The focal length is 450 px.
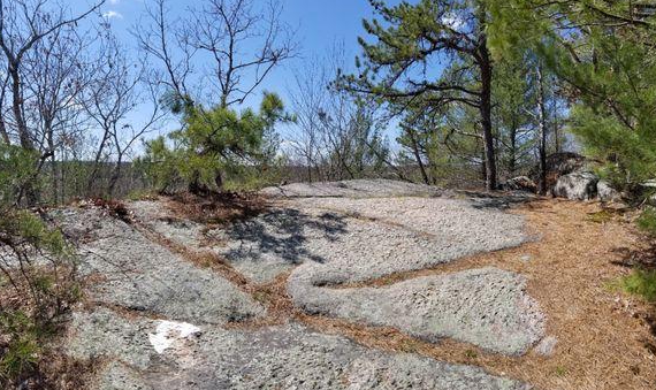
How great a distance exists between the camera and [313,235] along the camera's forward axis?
538 cm

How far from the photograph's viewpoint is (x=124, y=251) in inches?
177

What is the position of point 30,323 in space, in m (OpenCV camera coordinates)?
(-1.68, 0.73, 2.55)

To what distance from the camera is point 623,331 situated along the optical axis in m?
3.29

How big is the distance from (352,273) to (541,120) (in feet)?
23.0

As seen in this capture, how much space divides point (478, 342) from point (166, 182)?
4.75m

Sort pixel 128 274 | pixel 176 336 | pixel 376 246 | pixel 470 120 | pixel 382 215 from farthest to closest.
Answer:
pixel 470 120
pixel 382 215
pixel 376 246
pixel 128 274
pixel 176 336

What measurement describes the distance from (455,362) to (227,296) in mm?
1975

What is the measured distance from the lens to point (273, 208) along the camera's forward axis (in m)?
6.32

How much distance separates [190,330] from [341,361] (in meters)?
1.18

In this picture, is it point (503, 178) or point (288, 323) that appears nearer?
point (288, 323)

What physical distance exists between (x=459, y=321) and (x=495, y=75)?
29.6ft

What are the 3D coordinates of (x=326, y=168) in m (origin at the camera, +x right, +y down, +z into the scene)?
(-0.07, -1.02, 17.32)

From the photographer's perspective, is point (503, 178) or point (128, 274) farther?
point (503, 178)

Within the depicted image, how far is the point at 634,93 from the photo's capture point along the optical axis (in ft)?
9.27

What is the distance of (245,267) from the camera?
4560 millimetres

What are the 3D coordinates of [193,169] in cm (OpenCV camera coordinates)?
(-180, -34, 608)

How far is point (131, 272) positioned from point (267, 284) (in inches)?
48.6

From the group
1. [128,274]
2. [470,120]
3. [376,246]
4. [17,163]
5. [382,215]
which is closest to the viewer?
[17,163]

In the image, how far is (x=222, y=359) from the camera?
306 cm

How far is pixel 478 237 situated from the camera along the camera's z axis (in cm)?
528

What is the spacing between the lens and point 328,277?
14.2 feet

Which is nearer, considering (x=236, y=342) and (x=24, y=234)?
(x=24, y=234)
